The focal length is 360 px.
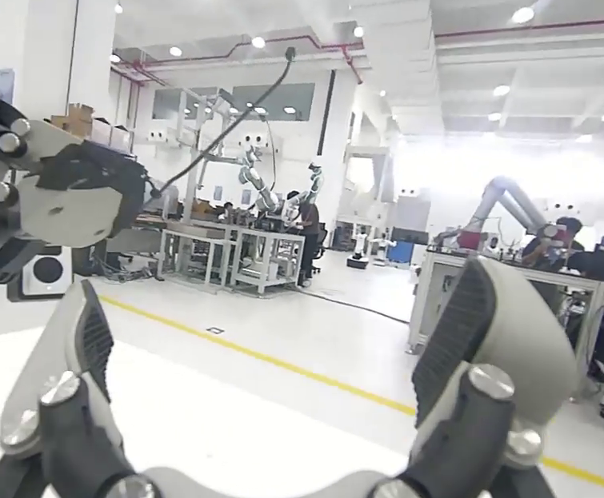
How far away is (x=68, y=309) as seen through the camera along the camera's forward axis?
0.092m

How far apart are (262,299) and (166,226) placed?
149.5cm

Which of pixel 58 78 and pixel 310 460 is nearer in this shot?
pixel 310 460

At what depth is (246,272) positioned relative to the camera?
14.333 feet

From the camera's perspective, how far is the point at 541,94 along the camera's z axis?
633.7 cm

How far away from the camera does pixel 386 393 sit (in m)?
2.325

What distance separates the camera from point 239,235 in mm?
4338

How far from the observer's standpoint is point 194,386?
1.981 ft

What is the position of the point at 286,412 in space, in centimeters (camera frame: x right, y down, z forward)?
(-2.9, 27.3, 58.6)

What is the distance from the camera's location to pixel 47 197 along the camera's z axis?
12.6 centimetres

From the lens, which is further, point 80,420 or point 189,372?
point 189,372

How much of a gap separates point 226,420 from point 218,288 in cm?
387.5

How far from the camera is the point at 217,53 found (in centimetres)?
695.2

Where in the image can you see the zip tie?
(236,122)

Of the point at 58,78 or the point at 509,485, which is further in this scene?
the point at 58,78

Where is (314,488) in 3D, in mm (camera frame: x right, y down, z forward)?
(12, 291, 428)

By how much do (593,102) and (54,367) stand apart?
7.908m

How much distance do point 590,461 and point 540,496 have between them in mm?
2596
